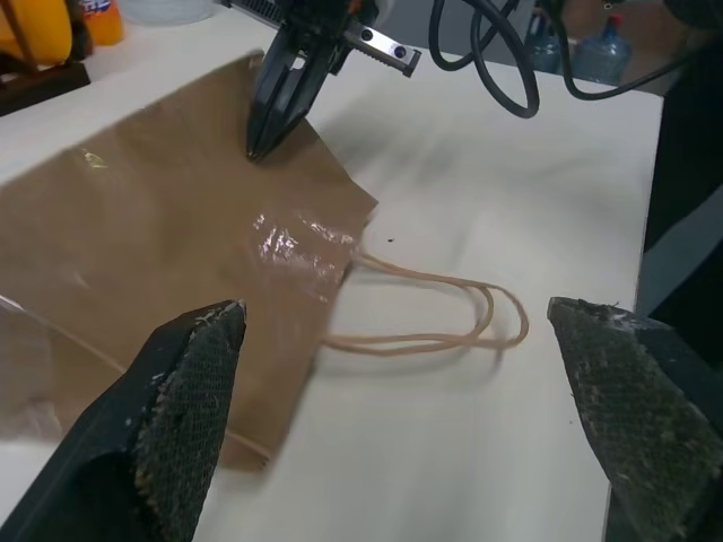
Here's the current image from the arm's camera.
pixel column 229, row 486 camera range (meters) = 0.174
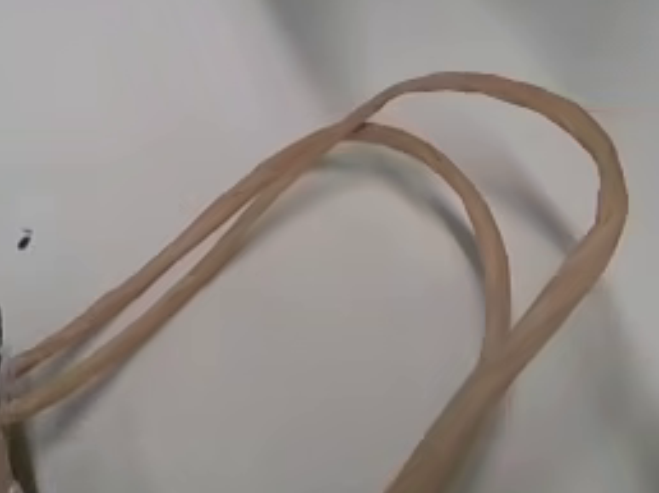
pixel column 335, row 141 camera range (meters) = 0.174
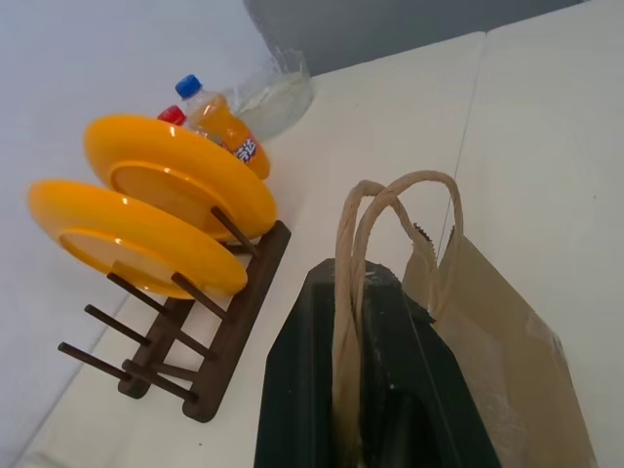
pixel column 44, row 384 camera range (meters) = 0.431
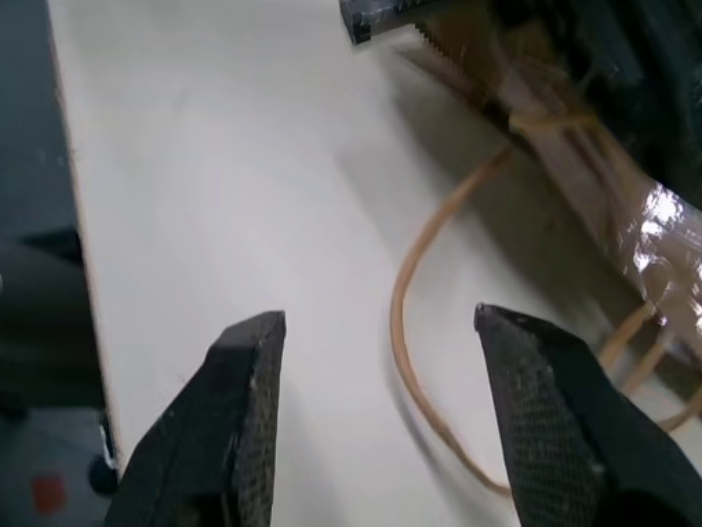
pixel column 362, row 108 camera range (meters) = 0.215
